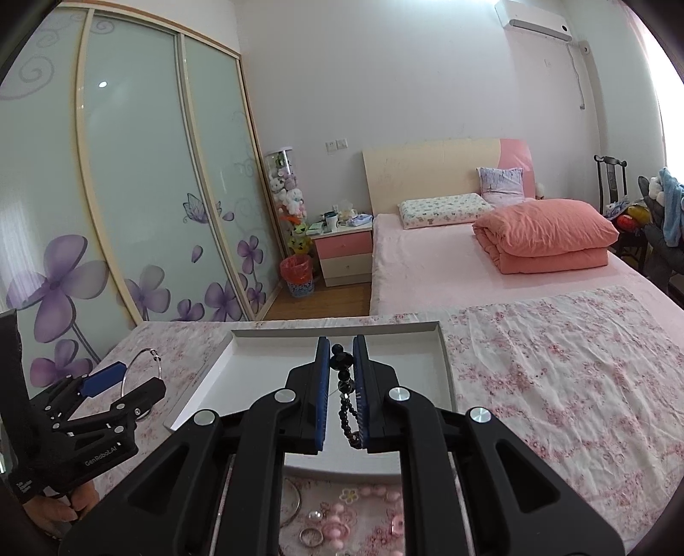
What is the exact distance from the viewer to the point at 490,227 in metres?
1.13

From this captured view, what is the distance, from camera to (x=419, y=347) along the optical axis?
1.089 ft

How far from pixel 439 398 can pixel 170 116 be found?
1.72 m

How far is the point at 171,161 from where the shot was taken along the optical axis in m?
1.12

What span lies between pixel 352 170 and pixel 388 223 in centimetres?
57.6

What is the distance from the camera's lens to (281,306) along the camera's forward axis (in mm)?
2057

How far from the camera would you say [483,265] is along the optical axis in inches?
43.73

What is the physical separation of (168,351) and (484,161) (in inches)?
90.87

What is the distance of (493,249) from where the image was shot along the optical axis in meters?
1.13

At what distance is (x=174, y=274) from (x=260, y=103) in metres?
1.69

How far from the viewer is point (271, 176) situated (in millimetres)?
1989

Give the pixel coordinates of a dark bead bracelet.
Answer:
[344,394]

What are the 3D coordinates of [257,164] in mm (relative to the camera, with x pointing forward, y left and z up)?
(2070, 725, 987)

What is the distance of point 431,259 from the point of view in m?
1.26

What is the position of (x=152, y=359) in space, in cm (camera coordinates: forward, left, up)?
(41.4, 38.0, -16.6)

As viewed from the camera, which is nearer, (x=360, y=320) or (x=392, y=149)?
(x=360, y=320)

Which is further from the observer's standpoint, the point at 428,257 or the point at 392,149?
the point at 392,149
